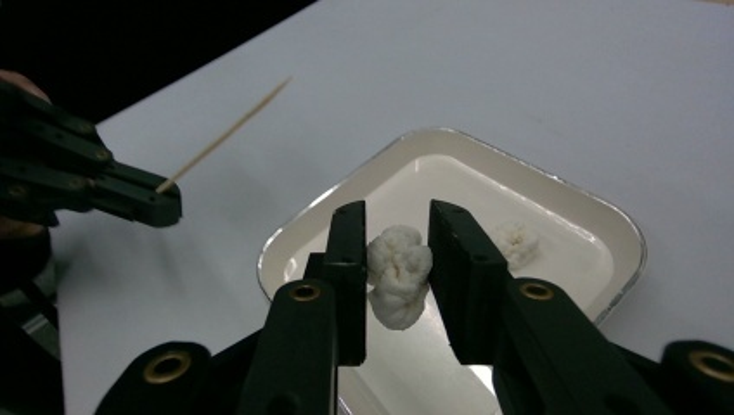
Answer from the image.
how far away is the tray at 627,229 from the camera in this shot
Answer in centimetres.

~16.6 centimetres.

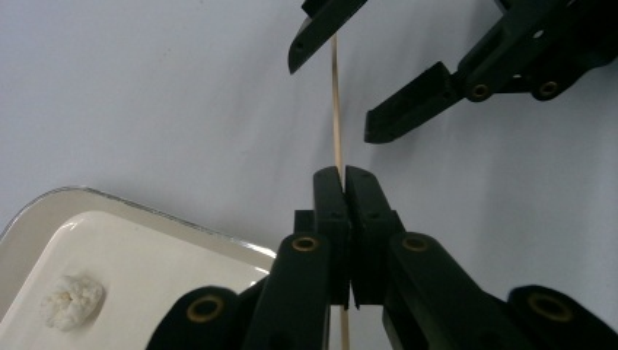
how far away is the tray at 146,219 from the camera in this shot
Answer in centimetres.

~15.5 centimetres.

